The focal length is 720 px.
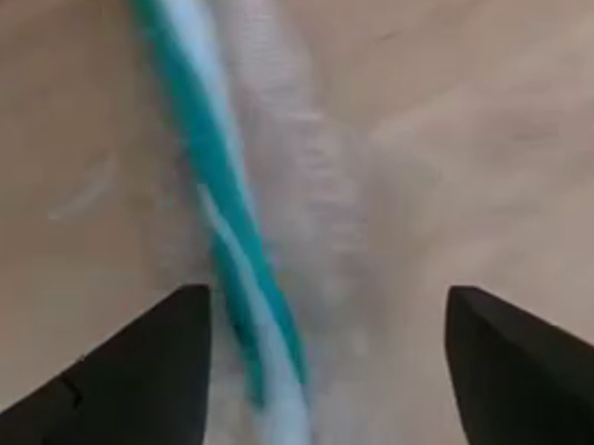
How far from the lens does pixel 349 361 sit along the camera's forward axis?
129 mm

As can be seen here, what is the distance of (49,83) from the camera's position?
105 mm

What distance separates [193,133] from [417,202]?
0.137 ft

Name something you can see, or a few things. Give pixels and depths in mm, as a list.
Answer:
- wrapped toothbrush (209, 193): 110 mm

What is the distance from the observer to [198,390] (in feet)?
0.316

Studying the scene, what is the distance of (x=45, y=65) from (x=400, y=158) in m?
0.059

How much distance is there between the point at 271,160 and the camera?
0.117 meters

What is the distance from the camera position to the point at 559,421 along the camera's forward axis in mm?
75

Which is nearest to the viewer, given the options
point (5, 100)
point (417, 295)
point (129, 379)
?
point (129, 379)

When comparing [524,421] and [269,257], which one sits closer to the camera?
[524,421]

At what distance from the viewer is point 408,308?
5.10 inches

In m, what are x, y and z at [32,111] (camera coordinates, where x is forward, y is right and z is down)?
(0.106, -0.040, -0.017)

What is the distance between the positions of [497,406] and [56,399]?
5.2cm

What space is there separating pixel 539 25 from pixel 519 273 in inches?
1.76

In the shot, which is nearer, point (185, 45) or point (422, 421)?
point (185, 45)

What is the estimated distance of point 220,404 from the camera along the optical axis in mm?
122

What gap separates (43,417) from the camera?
0.067m

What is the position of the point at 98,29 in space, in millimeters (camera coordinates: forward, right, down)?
(106, -30, -29)
